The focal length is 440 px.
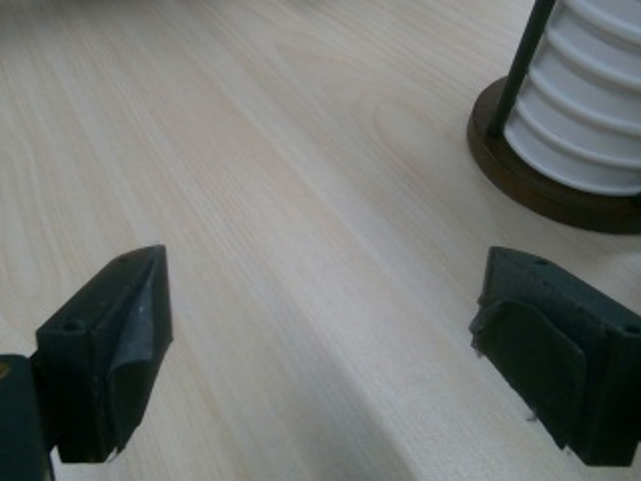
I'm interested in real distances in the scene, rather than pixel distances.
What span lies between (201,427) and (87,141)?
0.546 ft

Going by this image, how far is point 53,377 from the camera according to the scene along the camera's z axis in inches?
2.40

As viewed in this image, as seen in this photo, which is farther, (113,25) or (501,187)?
(113,25)

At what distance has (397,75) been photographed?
0.26 metres

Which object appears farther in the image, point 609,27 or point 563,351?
point 609,27

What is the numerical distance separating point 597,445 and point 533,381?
1.4cm

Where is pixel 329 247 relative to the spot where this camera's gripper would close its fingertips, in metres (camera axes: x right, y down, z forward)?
(0.004, -0.004, 0.074)

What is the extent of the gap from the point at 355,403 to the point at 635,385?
0.309 feet

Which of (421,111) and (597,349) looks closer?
(597,349)

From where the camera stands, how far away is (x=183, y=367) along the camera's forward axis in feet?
0.50

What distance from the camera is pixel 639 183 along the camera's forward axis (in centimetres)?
18.1

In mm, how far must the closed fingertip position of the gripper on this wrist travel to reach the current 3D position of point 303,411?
61

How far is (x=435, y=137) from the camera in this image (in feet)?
0.76

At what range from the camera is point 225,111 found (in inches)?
9.48

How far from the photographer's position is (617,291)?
178mm

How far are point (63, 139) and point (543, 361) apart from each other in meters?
0.24

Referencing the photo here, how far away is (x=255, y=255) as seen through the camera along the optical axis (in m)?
0.18

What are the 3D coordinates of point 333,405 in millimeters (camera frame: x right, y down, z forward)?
(4, 56, 148)

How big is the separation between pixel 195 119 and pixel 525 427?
8.16 inches

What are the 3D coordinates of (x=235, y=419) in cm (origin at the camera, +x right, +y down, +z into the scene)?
(-2.9, 6.0, 14.3)

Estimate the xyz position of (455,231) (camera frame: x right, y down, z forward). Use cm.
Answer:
(5.8, -0.4, 19.4)

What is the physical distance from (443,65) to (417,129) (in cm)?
6.5

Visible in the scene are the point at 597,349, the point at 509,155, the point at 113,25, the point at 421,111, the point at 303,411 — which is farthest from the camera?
the point at 113,25

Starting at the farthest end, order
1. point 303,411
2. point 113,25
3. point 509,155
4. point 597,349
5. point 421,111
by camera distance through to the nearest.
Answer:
point 113,25
point 421,111
point 509,155
point 303,411
point 597,349

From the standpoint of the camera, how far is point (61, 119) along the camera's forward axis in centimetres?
23.4

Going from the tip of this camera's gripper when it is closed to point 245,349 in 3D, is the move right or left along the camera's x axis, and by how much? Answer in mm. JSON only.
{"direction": "left", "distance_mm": 27}

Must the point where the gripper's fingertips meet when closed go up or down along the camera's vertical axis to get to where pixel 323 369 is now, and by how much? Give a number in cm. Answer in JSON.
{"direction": "down", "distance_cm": 3.9}
